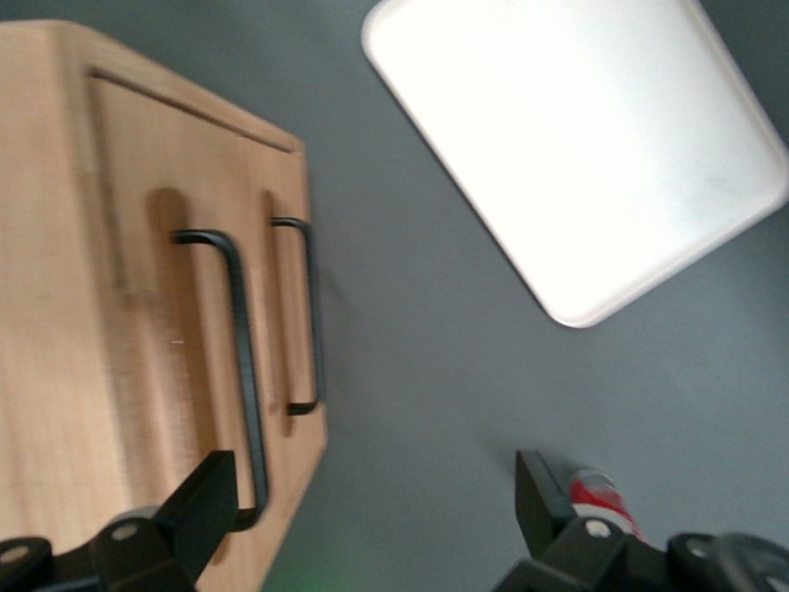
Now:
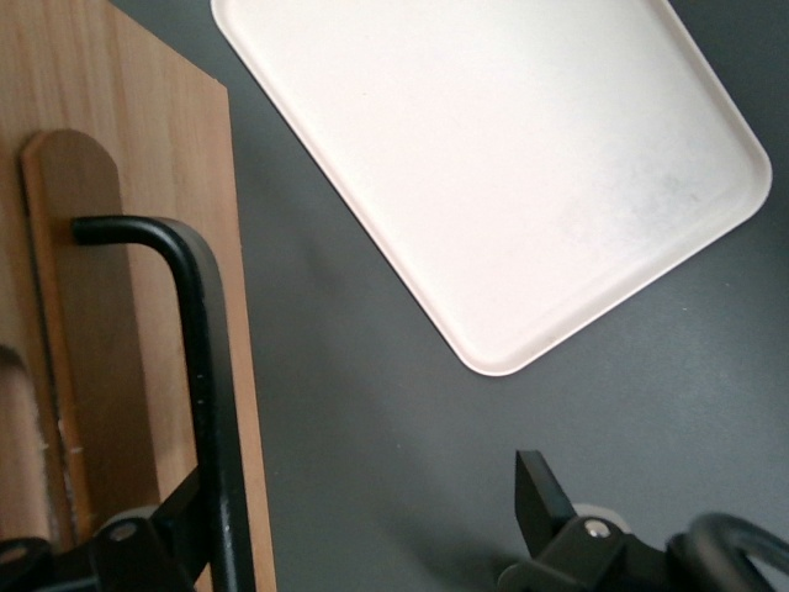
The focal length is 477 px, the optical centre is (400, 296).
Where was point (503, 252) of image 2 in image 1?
[583, 232]
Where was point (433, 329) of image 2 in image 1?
[526, 291]
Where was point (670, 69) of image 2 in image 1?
[717, 93]
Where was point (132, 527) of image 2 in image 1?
on the gripper
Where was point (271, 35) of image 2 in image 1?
[409, 62]
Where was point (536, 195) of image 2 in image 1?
[610, 189]
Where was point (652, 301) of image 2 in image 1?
[696, 270]
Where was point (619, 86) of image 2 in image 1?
[677, 106]
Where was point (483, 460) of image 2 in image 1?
[561, 392]
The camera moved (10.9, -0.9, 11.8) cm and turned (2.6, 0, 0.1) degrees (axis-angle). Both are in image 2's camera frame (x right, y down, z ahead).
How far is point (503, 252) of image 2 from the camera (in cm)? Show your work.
Match in image 1: (583, 232)
Lens distortion: small
With the camera's turn undone = (583, 232) rotated by (-2.6, 0, -0.1) degrees = (582, 254)
Parallax in x = 582 - 503 = 79 px
Pixels from centre = 582 - 400 = 182 px
Depth = (focal length · move right - pixels from centre · move ahead) / parallax = (477 · 10.9 - 182 · 11.8) / 79 = (5199.3 - 2147.6) / 79 = 3051.7 / 79 = 38.6 cm
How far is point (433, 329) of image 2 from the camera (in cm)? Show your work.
Match in image 1: (526, 291)
Lens distortion: small
With the camera's turn undone = (526, 291) rotated by (-2.6, 0, -0.1) degrees = (526, 312)
Parallax in x = 526 - 433 = 93 px
Pixels from centre = 526 - 400 = 126 px
Depth = (focal length · move right - pixels from centre · move ahead) / parallax = (477 · 10.9 - 126 · 11.8) / 93 = (5199.3 - 1486.8) / 93 = 3712.5 / 93 = 39.9 cm
